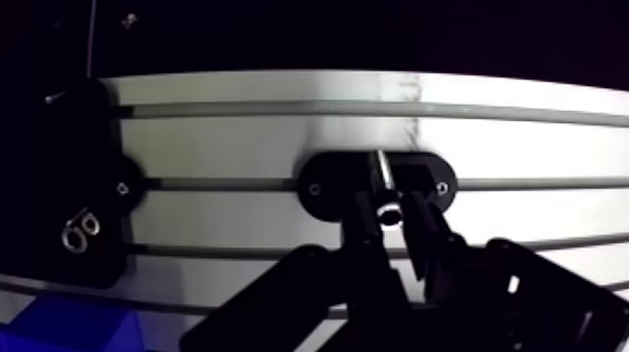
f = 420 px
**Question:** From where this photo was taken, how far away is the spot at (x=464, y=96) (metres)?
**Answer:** about 0.259 meters

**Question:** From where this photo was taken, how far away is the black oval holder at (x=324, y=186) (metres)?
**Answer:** about 0.263 meters

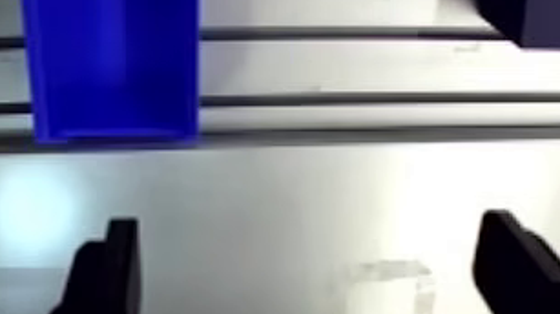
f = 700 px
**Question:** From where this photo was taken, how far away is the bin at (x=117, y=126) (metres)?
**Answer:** about 0.459 meters

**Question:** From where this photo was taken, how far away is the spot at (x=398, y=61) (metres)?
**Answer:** about 0.497 meters

